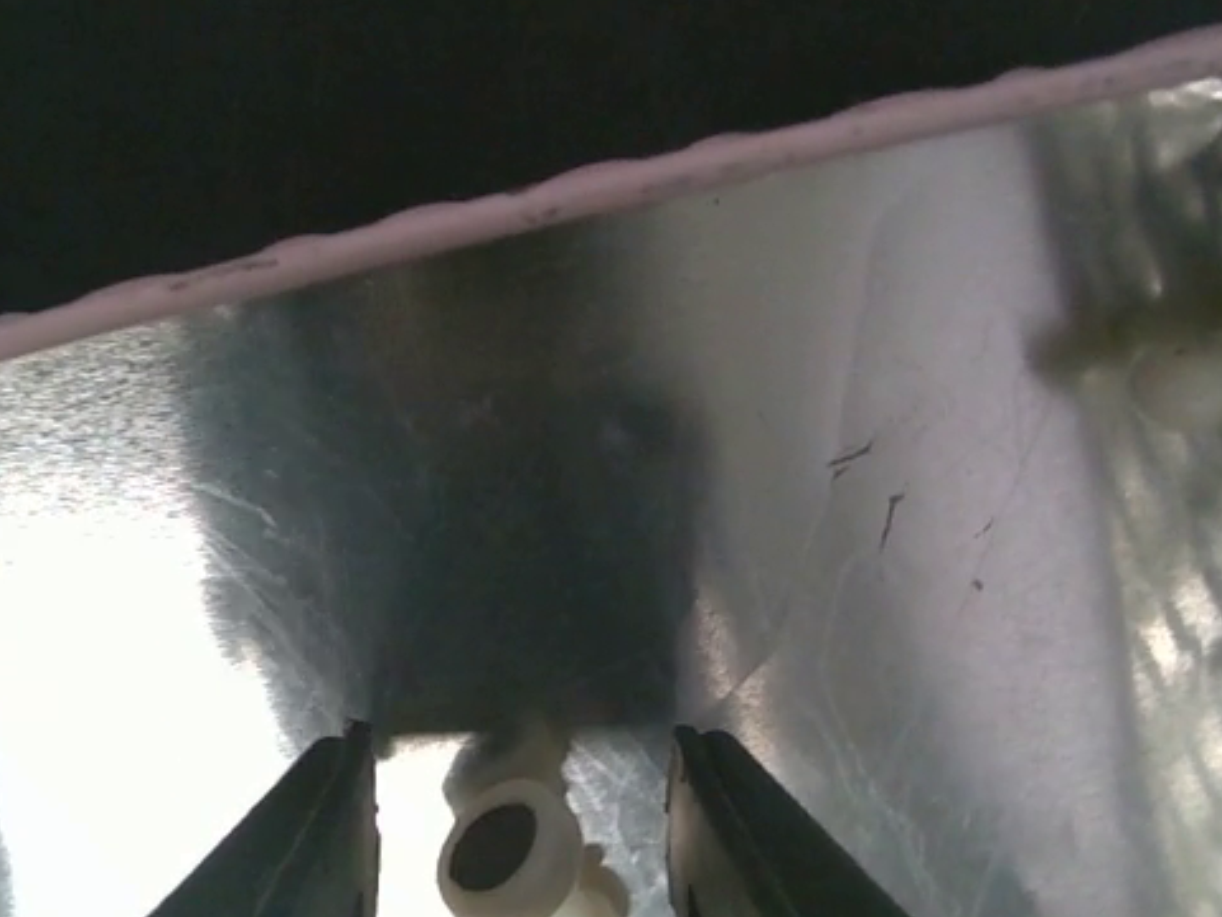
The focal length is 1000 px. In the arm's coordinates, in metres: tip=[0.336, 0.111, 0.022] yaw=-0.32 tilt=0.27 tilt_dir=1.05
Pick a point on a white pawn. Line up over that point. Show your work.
White pawn: pixel (1220, 379)
Spot straight below the gripper: (517, 732)
Offset right in the picture ≈ 0.065 m
Offset up in the picture ≈ 0.038 m
Picture right, in the arm's axes = (cos(yaw), sin(yaw)) = (cos(-0.32), sin(-0.32)) = (0.949, -0.315)
Picture up, in the arm's axes = (-sin(yaw), cos(yaw)) = (0.315, 0.949)
Move = offset right × picture right + offset up × picture up = 0.065 × (0.949, -0.315) + 0.038 × (0.315, 0.949) = (0.074, 0.016) m
Goal = tip + move = (0.336, 0.111) + (0.074, 0.016) = (0.410, 0.127) m
Distance to move = √(0.074² + 0.016²) = 0.076 m
Lined up to begin with (within 0.02 m)? 0.076 ≥ 0.02, so no
